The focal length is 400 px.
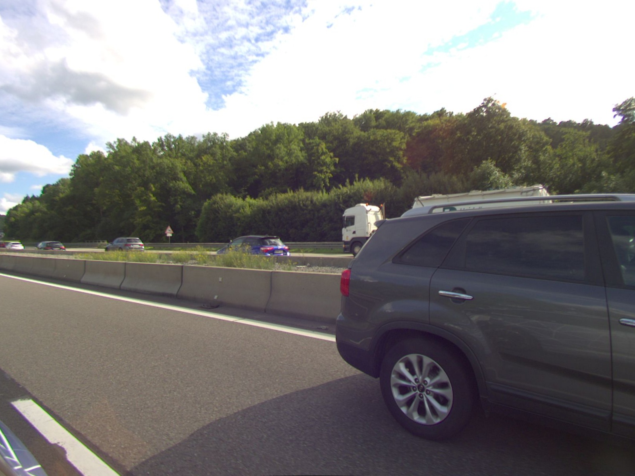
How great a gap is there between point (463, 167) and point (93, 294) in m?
40.0

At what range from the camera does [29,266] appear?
65.4 ft

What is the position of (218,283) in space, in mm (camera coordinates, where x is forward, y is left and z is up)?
(9445, 2371, -1050)

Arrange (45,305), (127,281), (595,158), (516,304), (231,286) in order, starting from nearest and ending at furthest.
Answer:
(516,304) < (231,286) < (45,305) < (127,281) < (595,158)

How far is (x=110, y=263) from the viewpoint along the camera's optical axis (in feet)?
51.4

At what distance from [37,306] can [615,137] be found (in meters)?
60.4

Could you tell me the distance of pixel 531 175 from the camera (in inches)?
1658

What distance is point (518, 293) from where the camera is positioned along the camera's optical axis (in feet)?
8.44

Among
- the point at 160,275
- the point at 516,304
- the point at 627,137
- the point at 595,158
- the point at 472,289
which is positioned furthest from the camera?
the point at 627,137

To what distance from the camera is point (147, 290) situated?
11.5m

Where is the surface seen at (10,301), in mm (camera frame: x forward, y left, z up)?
(10741, 8360, -1676)

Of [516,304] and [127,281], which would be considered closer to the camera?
[516,304]

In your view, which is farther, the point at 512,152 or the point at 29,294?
the point at 512,152

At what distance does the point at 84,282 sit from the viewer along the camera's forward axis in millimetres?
14694

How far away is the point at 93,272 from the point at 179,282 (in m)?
5.98

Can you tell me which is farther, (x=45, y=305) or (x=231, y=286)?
(x=45, y=305)

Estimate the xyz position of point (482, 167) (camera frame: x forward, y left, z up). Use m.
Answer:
(42.36, -17.57, 7.32)

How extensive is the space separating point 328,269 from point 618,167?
185 ft

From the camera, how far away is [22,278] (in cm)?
1820

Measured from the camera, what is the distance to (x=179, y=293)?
1035 centimetres

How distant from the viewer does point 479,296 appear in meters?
2.68

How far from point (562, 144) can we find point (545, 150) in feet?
5.27

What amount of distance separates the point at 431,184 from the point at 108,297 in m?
35.6
